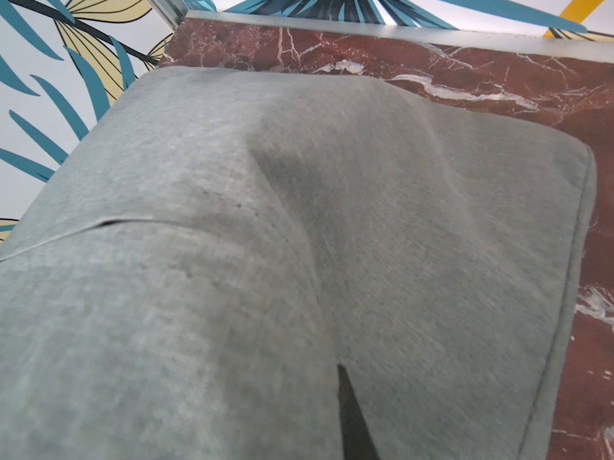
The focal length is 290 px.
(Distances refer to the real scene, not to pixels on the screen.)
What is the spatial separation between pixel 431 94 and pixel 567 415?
23.4cm

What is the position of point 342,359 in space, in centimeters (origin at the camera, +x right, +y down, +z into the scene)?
(2.0, 6.4, 15.7)

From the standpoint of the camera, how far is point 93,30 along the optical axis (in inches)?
15.73

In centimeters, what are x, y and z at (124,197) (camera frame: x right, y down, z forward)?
(-6.2, -1.1, 10.1)

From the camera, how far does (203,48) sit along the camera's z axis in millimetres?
384

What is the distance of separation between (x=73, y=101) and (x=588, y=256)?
59.1 centimetres

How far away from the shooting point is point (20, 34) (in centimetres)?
34.6

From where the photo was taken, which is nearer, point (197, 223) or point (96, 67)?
point (197, 223)

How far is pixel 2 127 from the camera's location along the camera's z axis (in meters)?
0.364

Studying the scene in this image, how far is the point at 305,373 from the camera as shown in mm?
81

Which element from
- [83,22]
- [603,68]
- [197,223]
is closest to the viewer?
[197,223]

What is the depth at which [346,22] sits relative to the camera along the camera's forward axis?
0.324 metres

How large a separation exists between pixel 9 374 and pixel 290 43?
0.349m

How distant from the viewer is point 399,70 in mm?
267

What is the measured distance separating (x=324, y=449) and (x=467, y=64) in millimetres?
290

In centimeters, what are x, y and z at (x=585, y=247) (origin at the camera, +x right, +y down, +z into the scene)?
(18.3, 1.1, 18.4)

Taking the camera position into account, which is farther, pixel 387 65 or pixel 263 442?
pixel 387 65

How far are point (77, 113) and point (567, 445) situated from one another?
606 mm

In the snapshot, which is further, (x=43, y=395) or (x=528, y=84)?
(x=528, y=84)

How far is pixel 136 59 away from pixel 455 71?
469 mm

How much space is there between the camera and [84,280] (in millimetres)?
85

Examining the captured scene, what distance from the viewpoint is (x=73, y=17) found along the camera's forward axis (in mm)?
379

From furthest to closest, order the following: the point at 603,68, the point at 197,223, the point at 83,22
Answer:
the point at 83,22 > the point at 603,68 > the point at 197,223
